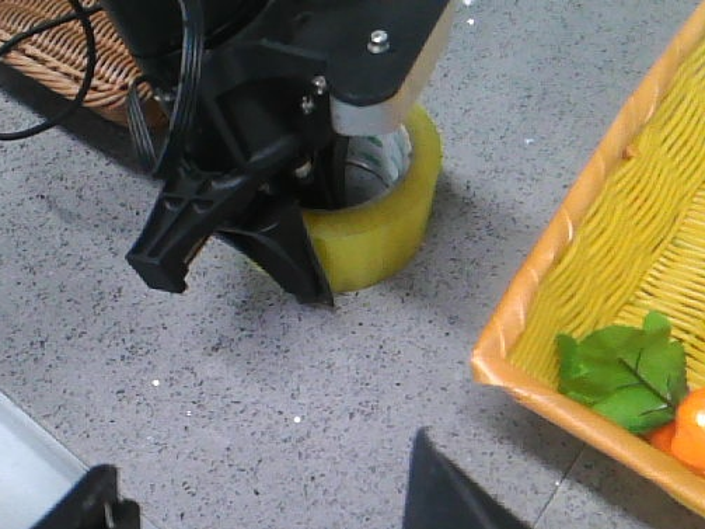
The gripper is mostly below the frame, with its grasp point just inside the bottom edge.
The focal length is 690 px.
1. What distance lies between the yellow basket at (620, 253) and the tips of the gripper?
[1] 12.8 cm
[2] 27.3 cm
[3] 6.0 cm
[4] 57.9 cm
[2]
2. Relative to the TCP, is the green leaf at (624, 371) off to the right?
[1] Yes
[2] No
[1]
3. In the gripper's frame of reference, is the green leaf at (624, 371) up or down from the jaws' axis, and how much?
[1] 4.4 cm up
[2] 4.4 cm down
[2]
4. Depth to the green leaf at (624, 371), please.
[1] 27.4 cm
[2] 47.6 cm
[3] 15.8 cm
[1]
